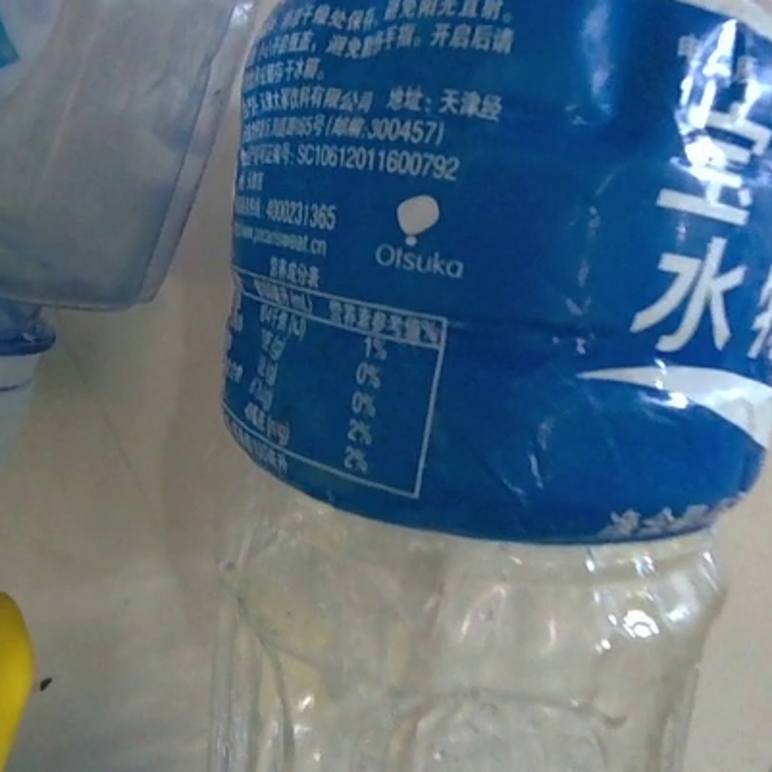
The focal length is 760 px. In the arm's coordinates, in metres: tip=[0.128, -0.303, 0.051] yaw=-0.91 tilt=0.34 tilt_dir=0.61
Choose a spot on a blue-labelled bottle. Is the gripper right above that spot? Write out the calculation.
Blue-labelled bottle: at (530, 133)
Going straight down, the gripper lands at: (400, 536)
Offset right in the picture ~ 0.011 m
Offset up in the picture ~ 0.055 m
Picture right, in the arm's axes = (cos(yaw), sin(yaw)) = (cos(-0.91), sin(-0.91)) = (0.614, -0.790)
Picture up, in the arm's axes = (-sin(yaw), cos(yaw)) = (0.790, 0.614)
Move = offset right * picture right + offset up * picture up = 0.011 * (0.614, -0.790) + 0.055 * (0.790, 0.614) = (0.050, 0.025) m
Target = tip + move = (0.128, -0.303) + (0.050, 0.025) = (0.178, -0.278) m
Length of the move = sqrt(0.050**2 + 0.025**2) = 0.056 m
Lined up (within 0.02 m)? 0.056 >= 0.02, so no
